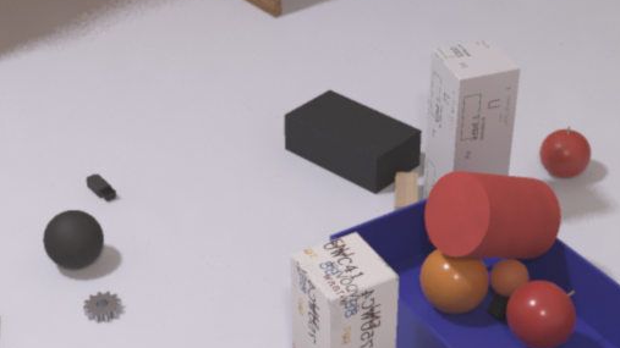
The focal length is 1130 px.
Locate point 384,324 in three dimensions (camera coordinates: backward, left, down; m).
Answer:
(-0.997, -0.066, 0.133)

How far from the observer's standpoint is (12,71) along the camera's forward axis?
5.423 ft

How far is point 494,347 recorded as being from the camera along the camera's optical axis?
115.1 cm

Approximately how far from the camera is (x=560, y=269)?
1190mm

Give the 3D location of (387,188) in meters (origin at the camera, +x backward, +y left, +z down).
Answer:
(-1.395, -0.095, 0.018)

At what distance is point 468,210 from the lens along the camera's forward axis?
43.94 inches

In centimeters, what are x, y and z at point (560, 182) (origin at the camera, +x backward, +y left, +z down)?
(-140.2, -31.1, 1.1)

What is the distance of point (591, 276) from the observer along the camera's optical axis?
45.24 inches

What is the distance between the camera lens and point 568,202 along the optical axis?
1367 millimetres

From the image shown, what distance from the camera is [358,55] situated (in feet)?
5.52

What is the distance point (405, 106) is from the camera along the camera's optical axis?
5.112 ft

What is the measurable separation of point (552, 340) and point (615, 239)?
26.1 cm

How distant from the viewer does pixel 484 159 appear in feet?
4.17
